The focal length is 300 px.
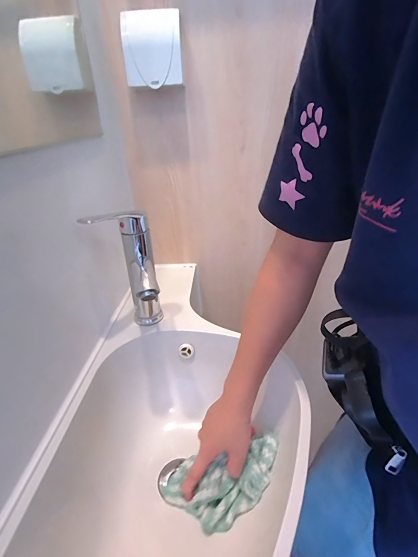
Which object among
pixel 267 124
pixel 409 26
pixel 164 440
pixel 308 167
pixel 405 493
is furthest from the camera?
pixel 267 124

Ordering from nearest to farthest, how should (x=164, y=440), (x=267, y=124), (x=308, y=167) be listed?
(x=308, y=167), (x=164, y=440), (x=267, y=124)

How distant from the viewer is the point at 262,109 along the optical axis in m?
0.571

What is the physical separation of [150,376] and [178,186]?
0.388 metres

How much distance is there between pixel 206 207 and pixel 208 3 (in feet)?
1.110

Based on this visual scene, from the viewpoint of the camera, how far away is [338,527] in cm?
49.3

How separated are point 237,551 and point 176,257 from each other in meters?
0.530

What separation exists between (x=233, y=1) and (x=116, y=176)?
0.348m

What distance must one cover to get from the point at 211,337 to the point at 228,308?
0.888 feet

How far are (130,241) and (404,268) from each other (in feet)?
1.211

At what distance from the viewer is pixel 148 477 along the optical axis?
16.71 inches

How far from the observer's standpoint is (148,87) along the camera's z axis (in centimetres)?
54.7

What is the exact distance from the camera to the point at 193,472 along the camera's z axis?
398mm

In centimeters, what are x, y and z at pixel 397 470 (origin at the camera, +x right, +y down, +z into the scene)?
(18.6, 19.0, 29.8)

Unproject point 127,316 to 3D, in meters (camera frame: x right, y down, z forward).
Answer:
(-0.149, 0.070, 0.550)

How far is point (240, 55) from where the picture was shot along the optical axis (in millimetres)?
534

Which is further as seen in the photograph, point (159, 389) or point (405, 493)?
point (159, 389)

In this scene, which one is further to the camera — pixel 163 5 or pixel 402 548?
pixel 163 5

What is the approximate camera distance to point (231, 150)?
1.985ft

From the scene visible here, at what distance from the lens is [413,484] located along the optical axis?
0.278 metres

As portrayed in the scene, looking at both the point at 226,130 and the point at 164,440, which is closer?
the point at 164,440

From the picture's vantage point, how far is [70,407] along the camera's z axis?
0.368 m

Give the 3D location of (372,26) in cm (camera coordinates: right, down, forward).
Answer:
(9.3, -14.3, 17.1)
